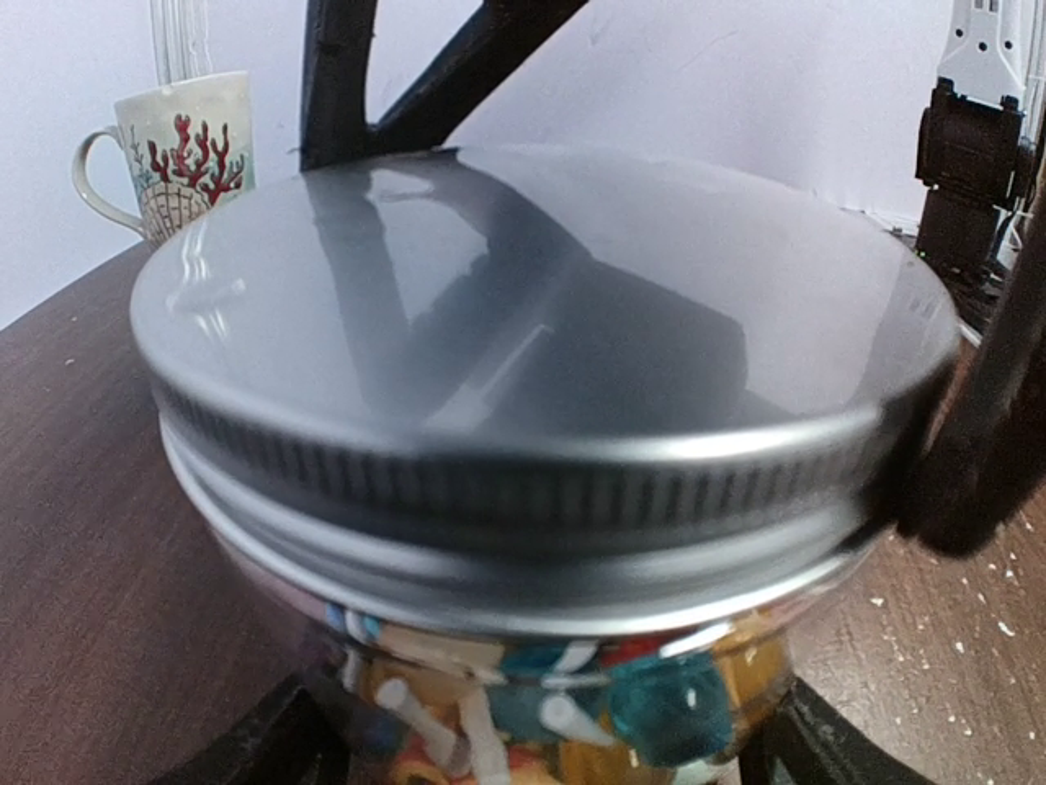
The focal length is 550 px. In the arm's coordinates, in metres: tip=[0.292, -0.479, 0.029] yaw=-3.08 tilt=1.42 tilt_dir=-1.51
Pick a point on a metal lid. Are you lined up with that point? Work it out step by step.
Metal lid: pixel (520, 352)
Where the gripper would land if lowered vertically: (545, 734)
Offset right in the image ~ -0.001 m
Offset up in the image ~ -0.009 m, ignoring height (the point only appears above the landing spot because of the viewpoint)
Image right, in the arm's axes = (cos(yaw), sin(yaw)) = (cos(-3.08), sin(-3.08)) = (-0.998, -0.062)
Image up, in the arm's axes = (-sin(yaw), cos(yaw)) = (0.062, -0.998)
Move = offset right * image right + offset up * image up = -0.001 * (-0.998, -0.062) + (-0.009) * (0.062, -0.998) = (0.000, 0.009) m
New position = tip + move = (0.292, -0.479) + (0.000, 0.009) = (0.292, -0.470) m
Length of the move = sqrt(0.000**2 + 0.009**2) = 0.009 m
Lined up (within 0.02 m)? 0.009 < 0.02, so yes
